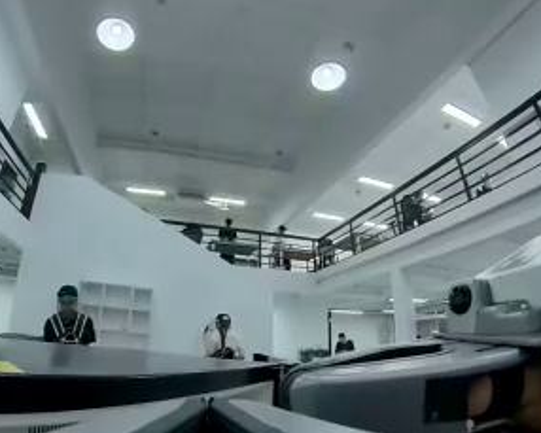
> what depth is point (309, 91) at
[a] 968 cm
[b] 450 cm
b
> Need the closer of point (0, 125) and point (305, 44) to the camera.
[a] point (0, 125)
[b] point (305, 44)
a
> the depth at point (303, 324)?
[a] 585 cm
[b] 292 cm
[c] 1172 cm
a
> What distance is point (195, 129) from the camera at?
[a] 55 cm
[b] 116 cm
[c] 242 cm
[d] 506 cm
d
